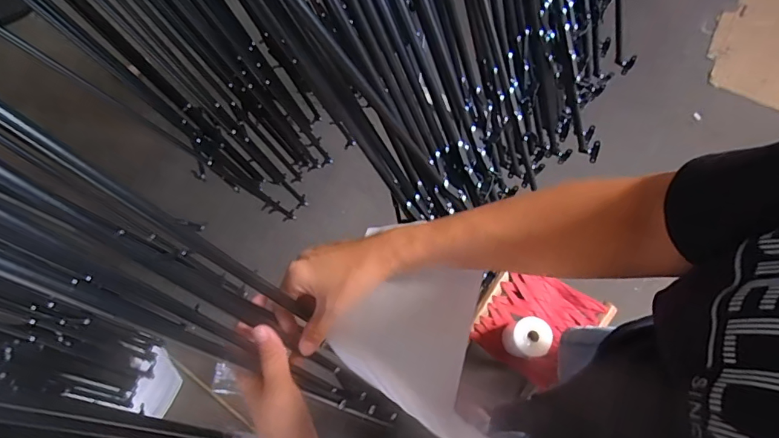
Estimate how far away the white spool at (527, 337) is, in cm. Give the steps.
Endpoints: (501, 337), (553, 337)
Actual size ≈ 11.2 cm
Size in the image = 553 − 501 = 52 px
Focal length ≈ 460 px
Depth = focal length × actual size / size in the image = 460 × 11.2 / 52 = 99.1 cm
